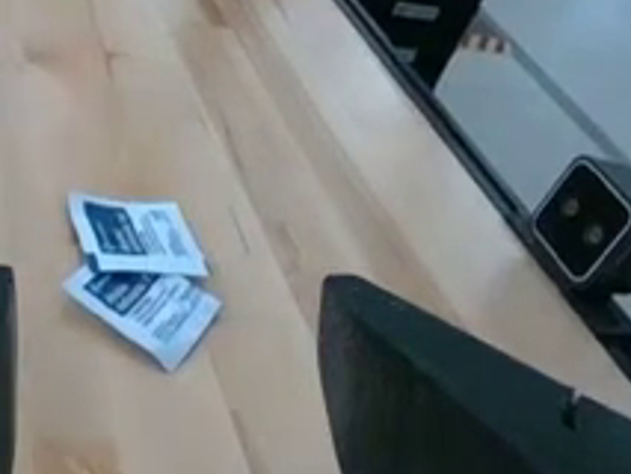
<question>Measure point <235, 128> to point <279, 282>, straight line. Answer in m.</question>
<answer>approx. 0.114 m</answer>
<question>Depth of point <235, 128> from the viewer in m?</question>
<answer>approx. 0.479 m</answer>
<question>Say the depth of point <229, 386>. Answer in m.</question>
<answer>approx. 0.336 m</answer>
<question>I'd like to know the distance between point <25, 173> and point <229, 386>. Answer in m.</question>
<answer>approx. 0.129 m</answer>
